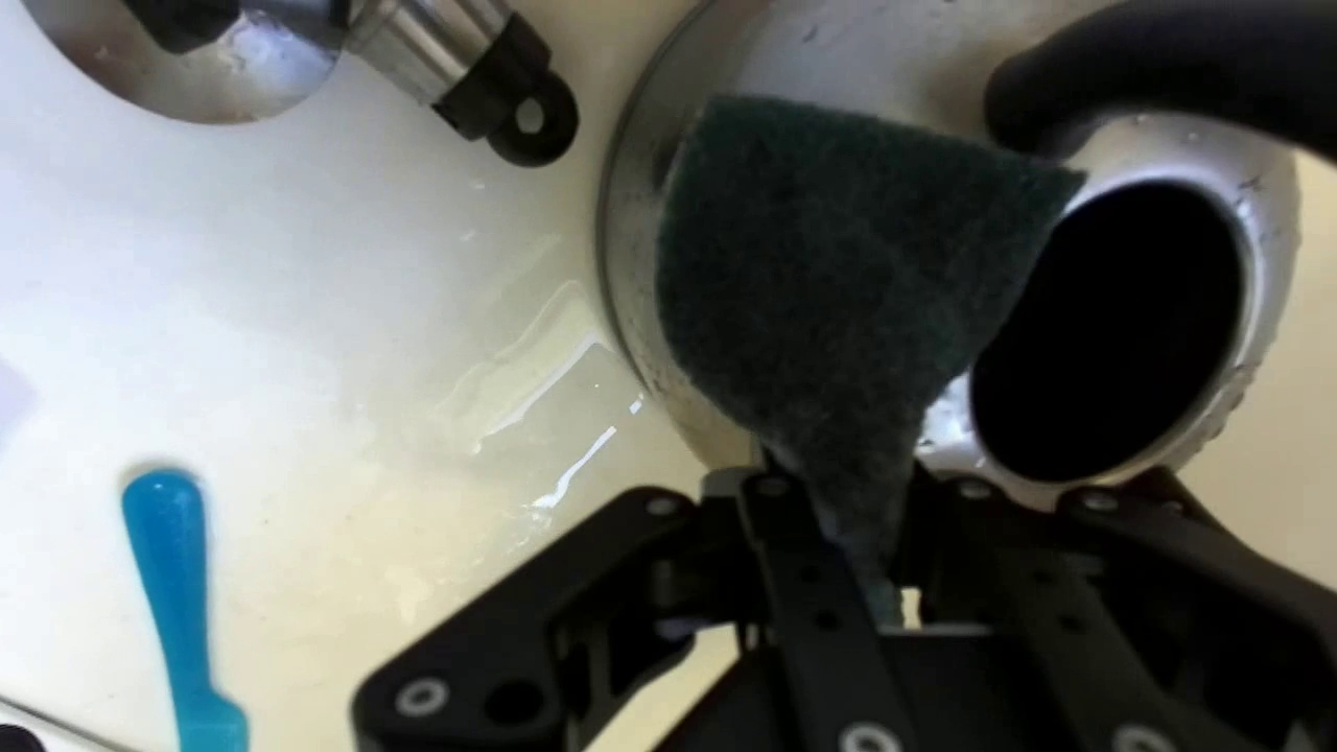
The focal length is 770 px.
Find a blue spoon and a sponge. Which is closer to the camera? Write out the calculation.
Blue spoon: pixel (160, 502), depth ≈ 24.8 cm
Sponge: pixel (857, 228), depth ≈ 12.6 cm
Compare the depths: 12.6 < 24.8
Closer to the camera: sponge
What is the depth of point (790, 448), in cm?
13.0
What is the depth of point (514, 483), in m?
0.29
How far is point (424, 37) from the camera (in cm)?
19.3
